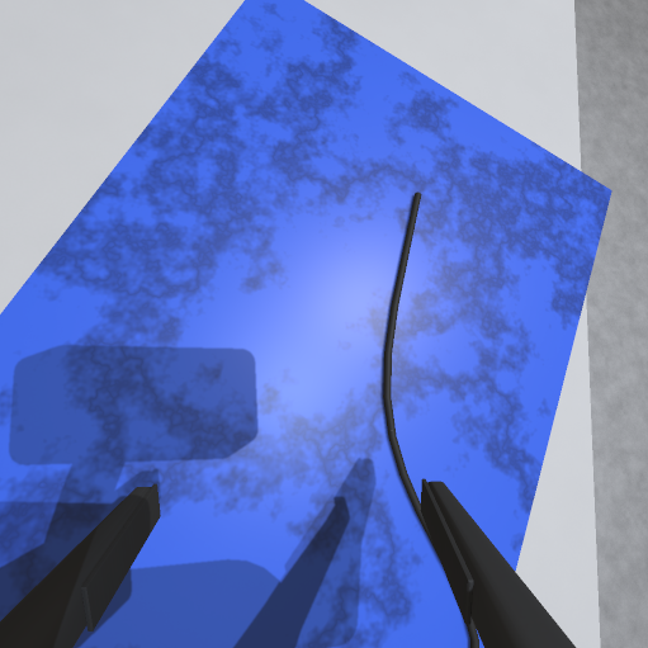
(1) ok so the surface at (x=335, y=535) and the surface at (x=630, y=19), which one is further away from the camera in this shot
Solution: the surface at (x=630, y=19)
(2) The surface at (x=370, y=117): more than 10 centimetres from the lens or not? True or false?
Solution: true
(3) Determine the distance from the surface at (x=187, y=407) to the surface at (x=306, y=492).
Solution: 5.9 centimetres
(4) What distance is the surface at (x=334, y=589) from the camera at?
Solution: 14.5 centimetres
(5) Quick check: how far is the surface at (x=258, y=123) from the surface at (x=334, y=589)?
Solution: 20.8 centimetres
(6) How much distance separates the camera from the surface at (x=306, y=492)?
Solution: 14.9 centimetres
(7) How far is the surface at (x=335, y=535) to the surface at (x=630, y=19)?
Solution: 242.5 centimetres
